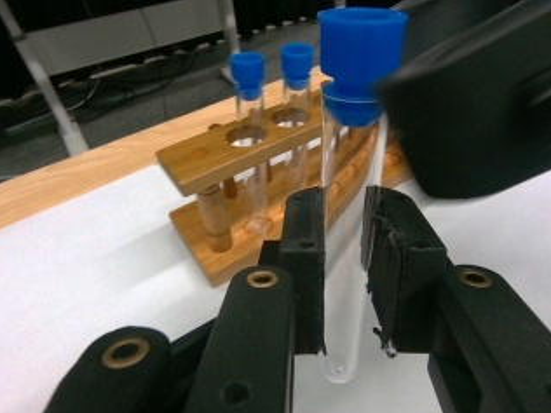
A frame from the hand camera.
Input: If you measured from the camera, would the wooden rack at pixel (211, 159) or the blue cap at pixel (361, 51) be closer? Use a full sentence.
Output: Of the two, the wooden rack at pixel (211, 159) and the blue cap at pixel (361, 51), the one nearest the camera is the blue cap.
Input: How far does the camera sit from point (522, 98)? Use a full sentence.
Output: The estimated depth of point (522, 98) from the camera is 4.9 cm.
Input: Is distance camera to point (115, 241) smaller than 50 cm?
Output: Yes.
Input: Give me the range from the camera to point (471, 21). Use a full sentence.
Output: Along the camera's viewing axis, point (471, 21) is 9.1 cm out.
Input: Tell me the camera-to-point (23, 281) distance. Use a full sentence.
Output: Point (23, 281) appears at a camera distance of 26.2 cm.
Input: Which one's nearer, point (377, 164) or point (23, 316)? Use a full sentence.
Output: Of point (377, 164) and point (23, 316), the one in front from the camera's view is point (377, 164).
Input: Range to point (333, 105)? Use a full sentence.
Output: Point (333, 105) lies at roughly 6.4 cm from the camera.
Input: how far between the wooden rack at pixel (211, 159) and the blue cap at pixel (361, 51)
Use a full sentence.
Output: In the real scene, the wooden rack at pixel (211, 159) and the blue cap at pixel (361, 51) are separated by 14.5 cm, point to point.
